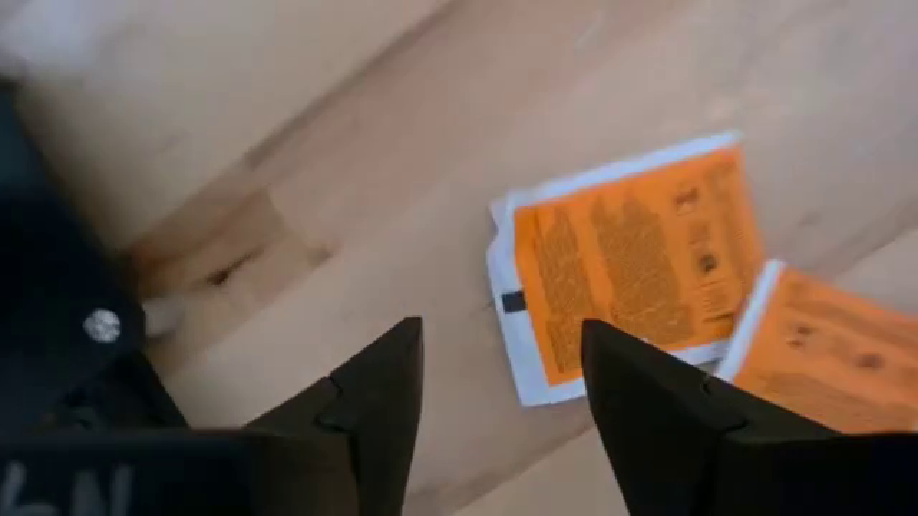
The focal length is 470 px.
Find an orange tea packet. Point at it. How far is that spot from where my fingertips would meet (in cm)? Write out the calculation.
Where the fingertips would meet: at (505, 343), depth ~ 11.0 cm
Orange tea packet: at (626, 248), depth ~ 14.2 cm
Ahead = object depth - fingertip depth = 14.2 - 11.0 = 3.2 cm
Right of the fingertips ~ 4.0 cm
Down from the fingertips ~ -2.3 cm
Total distance = sqrt(ahead**2 + right**2 + down**2) = sqrt(3.2**2 + 4.0**2 + (-2.3)**2) = 5.6 cm
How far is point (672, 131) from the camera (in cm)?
14.2
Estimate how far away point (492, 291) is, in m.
0.149
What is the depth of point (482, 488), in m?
0.152
